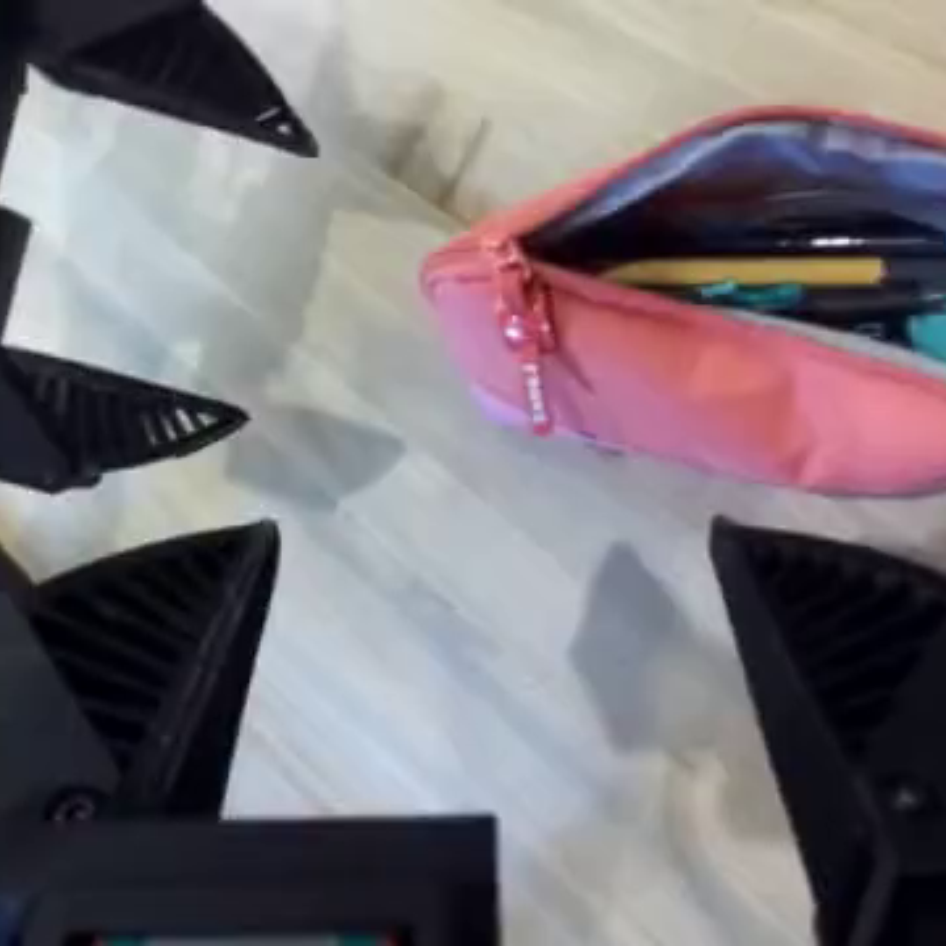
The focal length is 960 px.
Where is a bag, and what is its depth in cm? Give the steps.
Position in the image: (784, 395)
Endpoints: (735, 473), (787, 106)
Size in pixels = √((787 - 735)² + (473 - 106)²) = 371 px
True size ≈ 11.8 cm
Distance from the camera = focal length × true size / size in pixels = 960 × 11.8 / 371 = 30.5 cm
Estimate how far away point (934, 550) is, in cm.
34.6
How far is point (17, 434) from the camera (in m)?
0.31
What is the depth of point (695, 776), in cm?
37.4
